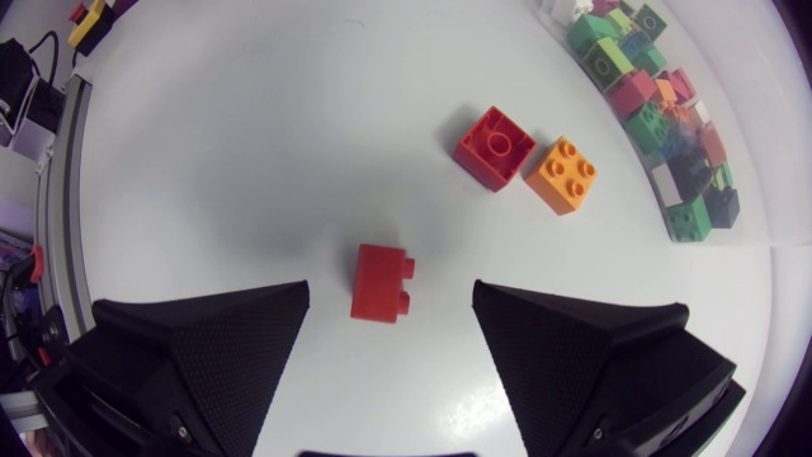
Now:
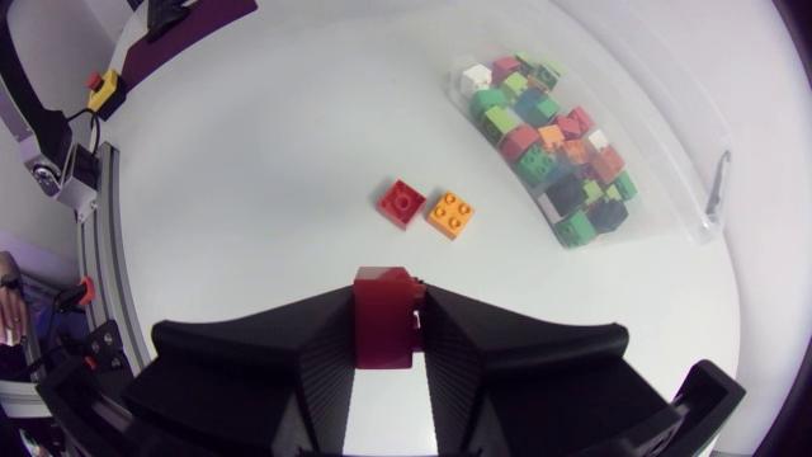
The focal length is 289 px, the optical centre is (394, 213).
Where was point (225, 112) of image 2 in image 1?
[223, 19]
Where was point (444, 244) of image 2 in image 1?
[550, 218]
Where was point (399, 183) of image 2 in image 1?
[493, 112]
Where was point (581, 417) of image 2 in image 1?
on the gripper
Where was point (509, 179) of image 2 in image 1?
[619, 137]
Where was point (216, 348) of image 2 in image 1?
on the gripper
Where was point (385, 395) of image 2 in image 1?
[438, 443]
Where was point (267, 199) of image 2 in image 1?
[266, 129]
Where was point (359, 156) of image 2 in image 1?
[420, 71]
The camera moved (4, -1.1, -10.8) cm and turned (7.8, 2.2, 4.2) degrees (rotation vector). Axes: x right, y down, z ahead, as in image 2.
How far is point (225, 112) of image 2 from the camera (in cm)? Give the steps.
Same point in image 1: (223, 19)
Lens distortion: too large to triangulate
Depth by eye ≈ 31.2 cm
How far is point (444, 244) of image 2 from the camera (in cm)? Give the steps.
Same point in image 1: (550, 218)
Lens distortion: too large to triangulate
Depth by eye ≈ 26.3 cm
